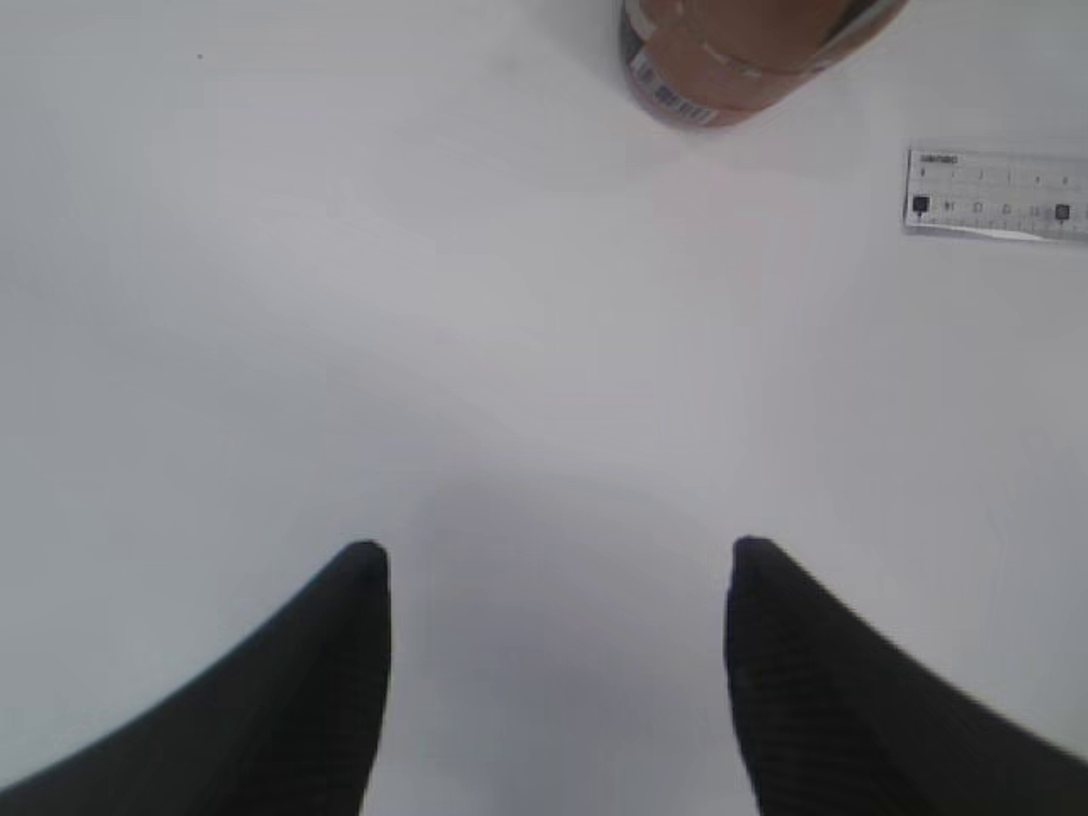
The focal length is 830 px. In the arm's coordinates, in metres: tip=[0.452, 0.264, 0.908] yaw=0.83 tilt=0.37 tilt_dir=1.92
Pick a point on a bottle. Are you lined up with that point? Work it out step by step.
Bottle: at (711, 63)
Going straight down, the gripper lands at: (473, 460)
Gap right in the image ≈ 0.055 m
Gap up in the image ≈ 0.109 m
Image right, in the arm's axes = (cos(yaw), sin(yaw)) = (cos(0.83), sin(0.83)) = (0.675, 0.738)
Image up, in the arm's axes = (-sin(yaw), cos(yaw)) = (-0.738, 0.675)
Move = gap right × image right + gap up × image up = 0.055 × (0.675, 0.738) + 0.109 × (-0.738, 0.675) = (-0.043, 0.114) m
Target = tip + move = (0.452, 0.264) + (-0.043, 0.114) = (0.409, 0.378) m
Length of the move = √((-0.043)² + 0.114²) = 0.122 m
Lined up (within 0.02 m)? 0.122 ≥ 0.02, so no
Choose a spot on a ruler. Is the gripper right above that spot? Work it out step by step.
Ruler: at (1014, 196)
Going straight down, the gripper lands at: (473, 460)
Gap right in the image ≈ 0.183 m
Gap up in the image ≈ 0.089 m
Image right, in the arm's axes = (cos(yaw), sin(yaw)) = (cos(0.83), sin(0.83)) = (0.675, 0.738)
Image up, in the arm's axes = (-sin(yaw), cos(yaw)) = (-0.738, 0.675)
Move = gap right × image right + gap up × image up = 0.183 × (0.675, 0.738) + 0.089 × (-0.738, 0.675) = (0.058, 0.195) m
Target = tip + move = (0.452, 0.264) + (0.058, 0.195) = (0.510, 0.459) m
Length of the move = √(0.058² + 0.195²) = 0.203 m
Lined up (within 0.02 m)? 0.203 ≥ 0.02, so no
